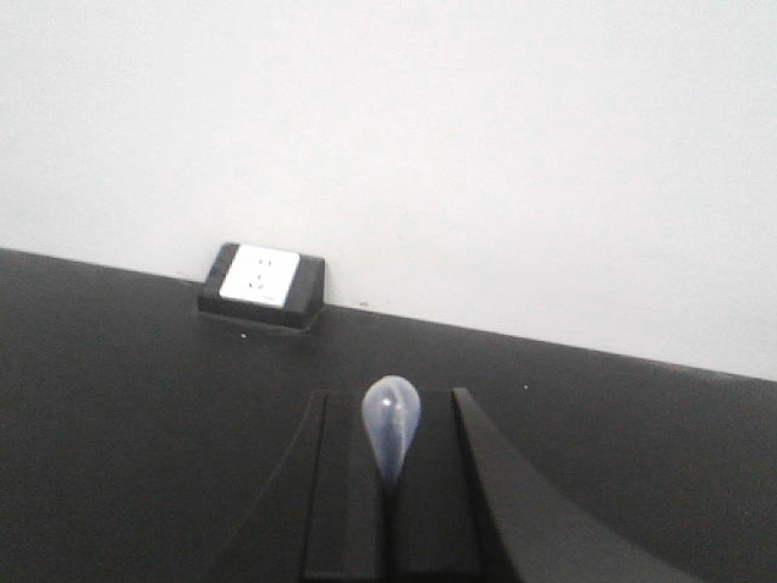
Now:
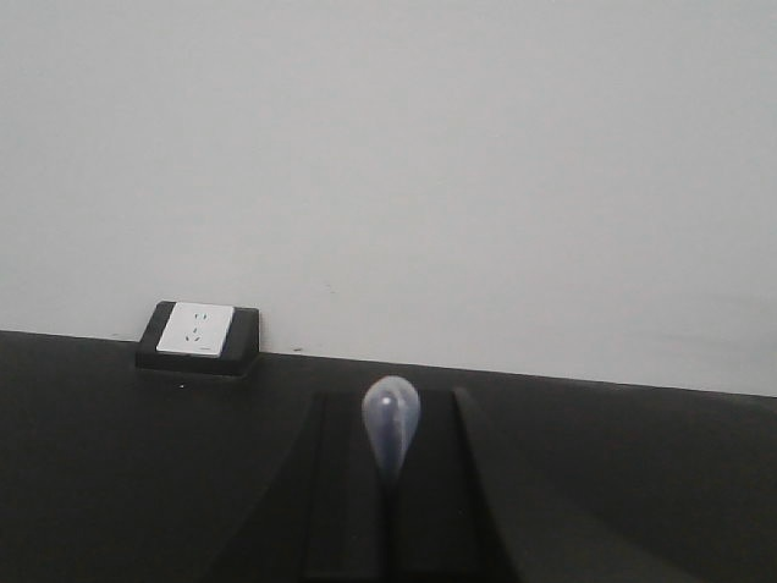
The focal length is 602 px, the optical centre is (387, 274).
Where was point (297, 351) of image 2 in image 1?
[363, 305]
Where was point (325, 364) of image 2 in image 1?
[391, 322]
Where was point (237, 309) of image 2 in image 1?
[302, 257]
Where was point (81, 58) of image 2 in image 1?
out of view
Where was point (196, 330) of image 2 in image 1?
[259, 277]
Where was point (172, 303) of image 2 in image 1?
[237, 246]
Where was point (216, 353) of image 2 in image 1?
[279, 304]
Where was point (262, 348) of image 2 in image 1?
[327, 300]
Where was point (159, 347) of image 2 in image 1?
[222, 292]
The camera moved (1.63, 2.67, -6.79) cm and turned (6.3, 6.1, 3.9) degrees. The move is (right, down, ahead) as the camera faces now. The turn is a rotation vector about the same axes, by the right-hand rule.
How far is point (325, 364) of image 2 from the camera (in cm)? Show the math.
In image 1: (391, 322)
Lens distortion: small
Corrected for the turn = (391, 322) rotated by (-6.3, -6.1, -3.9) degrees = (332, 392)
Shift in y = 392 - 364 = 28 px
Pixels from centre = 392 - 274 = 118 px
Depth = (focal length * move down - pixels from centre * move ahead) / shift = (602 * 2.67 - 118 * (-6.79)) / 28 = (1607.34 - (-801.22)) / 28 = 2408.56 / 28 = 86.0 cm
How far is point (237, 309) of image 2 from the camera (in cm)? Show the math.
In image 1: (302, 257)
Lens distortion: small
Corrected for the turn = (302, 257) rotated by (-6.3, -6.1, -3.9) degrees = (236, 332)
Shift in y = 332 - 309 = 23 px
Pixels from centre = 332 - 274 = 58 px
Depth = (focal length * move down - pixels from centre * move ahead) / shift = (602 * 2.67 - 58 * (-6.79)) / 23 = (1607.34 - (-393.82)) / 23 = 2001.16 / 23 = 87.0 cm
